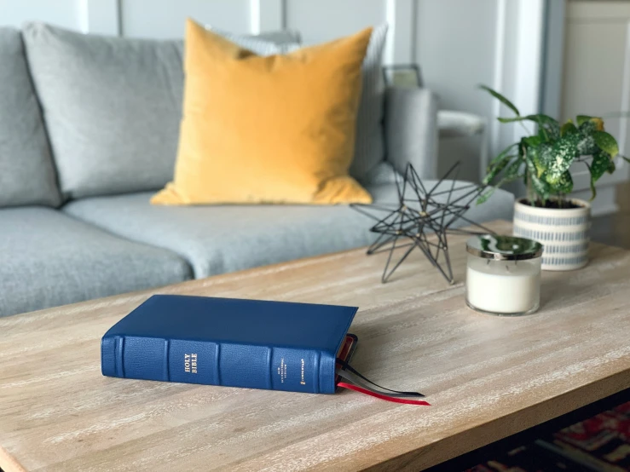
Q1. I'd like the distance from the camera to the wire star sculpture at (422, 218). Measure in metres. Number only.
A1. 1.712

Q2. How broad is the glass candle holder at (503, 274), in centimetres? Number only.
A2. 10.4

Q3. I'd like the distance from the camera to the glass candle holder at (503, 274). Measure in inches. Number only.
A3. 60.3

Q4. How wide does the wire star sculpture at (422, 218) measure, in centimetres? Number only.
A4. 22.3

